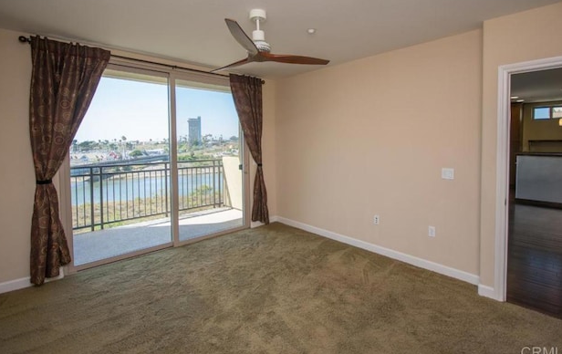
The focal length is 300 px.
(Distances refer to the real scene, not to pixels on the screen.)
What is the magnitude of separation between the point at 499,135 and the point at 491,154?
0.18 metres

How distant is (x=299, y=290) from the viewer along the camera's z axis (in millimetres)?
2993

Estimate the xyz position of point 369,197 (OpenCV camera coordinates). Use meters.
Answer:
(1.19, 0.28, 4.03)

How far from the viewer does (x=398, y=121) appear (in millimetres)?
3623

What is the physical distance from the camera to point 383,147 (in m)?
3.80

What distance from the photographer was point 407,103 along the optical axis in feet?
11.6

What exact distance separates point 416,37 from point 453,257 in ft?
7.83

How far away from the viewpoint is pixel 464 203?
3.14 metres

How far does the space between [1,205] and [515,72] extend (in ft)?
16.3

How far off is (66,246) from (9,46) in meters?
2.08

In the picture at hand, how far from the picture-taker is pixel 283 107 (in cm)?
521

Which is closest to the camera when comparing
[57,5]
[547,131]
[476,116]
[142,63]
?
[57,5]

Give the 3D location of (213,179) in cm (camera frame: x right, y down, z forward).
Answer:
(-118, 4, 530)

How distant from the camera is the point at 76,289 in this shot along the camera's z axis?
3057mm

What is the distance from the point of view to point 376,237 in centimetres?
397

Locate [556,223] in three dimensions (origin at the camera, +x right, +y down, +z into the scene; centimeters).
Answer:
(472, 79, 511)

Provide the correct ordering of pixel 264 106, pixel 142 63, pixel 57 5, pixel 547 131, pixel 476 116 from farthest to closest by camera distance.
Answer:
pixel 547 131
pixel 264 106
pixel 142 63
pixel 476 116
pixel 57 5

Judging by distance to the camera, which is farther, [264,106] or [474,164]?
[264,106]

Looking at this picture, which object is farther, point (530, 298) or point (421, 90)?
point (421, 90)

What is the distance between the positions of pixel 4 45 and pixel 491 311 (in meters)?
5.12

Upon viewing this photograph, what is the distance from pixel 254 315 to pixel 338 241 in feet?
7.11

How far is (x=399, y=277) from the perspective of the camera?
127 inches

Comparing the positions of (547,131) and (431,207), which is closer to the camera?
(431,207)
